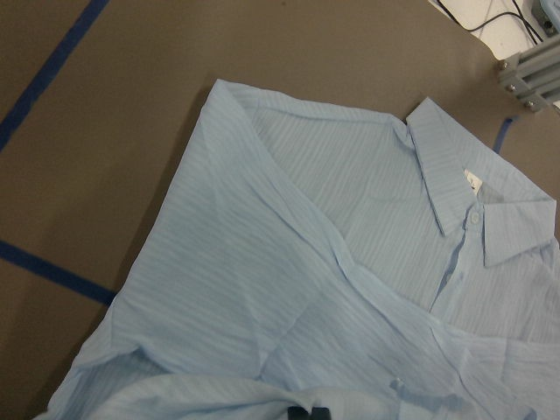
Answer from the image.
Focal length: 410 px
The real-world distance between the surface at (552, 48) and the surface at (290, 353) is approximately thirty-nine centimetres.
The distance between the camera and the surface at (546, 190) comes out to forty-six centimetres.
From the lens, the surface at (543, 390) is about forty-one centimetres away.
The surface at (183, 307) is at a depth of twenty-seven centimetres.
